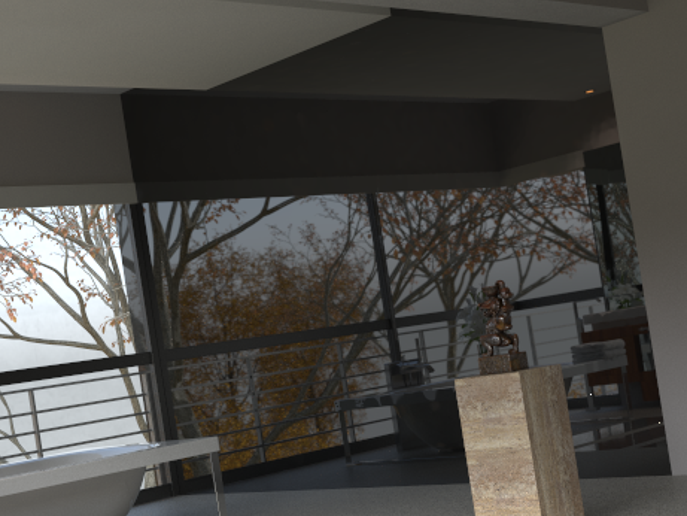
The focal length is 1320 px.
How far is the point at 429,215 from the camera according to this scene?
309 inches

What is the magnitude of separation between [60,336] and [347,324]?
3.56 m

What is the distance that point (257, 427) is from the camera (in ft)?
29.4

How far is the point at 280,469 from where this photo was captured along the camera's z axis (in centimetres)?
884

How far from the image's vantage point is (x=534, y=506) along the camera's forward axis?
5275 millimetres

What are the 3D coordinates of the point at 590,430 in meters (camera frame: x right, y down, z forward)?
(1.32, 0.92, 7.18)

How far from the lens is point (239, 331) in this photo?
9.04 meters

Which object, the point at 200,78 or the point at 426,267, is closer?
the point at 426,267

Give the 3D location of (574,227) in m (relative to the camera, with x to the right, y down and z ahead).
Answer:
(1.21, -0.16, 7.19)

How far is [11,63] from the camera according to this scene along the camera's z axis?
24.5 feet

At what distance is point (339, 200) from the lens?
834 cm

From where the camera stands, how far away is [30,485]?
6.53 metres

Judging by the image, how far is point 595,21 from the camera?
6849 millimetres

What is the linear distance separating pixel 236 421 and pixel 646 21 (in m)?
3.92

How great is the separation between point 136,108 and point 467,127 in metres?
3.02

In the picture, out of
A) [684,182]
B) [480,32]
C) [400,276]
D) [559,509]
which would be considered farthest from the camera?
[400,276]

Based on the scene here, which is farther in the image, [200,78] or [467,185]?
[200,78]

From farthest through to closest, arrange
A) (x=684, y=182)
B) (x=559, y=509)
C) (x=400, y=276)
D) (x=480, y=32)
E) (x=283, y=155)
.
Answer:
(x=283, y=155) > (x=400, y=276) > (x=480, y=32) > (x=684, y=182) > (x=559, y=509)

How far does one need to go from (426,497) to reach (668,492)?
1.54 metres

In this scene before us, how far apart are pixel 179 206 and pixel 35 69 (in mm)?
1942

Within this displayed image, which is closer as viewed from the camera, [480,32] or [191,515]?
[480,32]

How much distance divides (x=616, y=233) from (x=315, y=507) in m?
2.30

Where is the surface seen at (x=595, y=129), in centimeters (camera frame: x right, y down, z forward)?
(129, -66, 708)
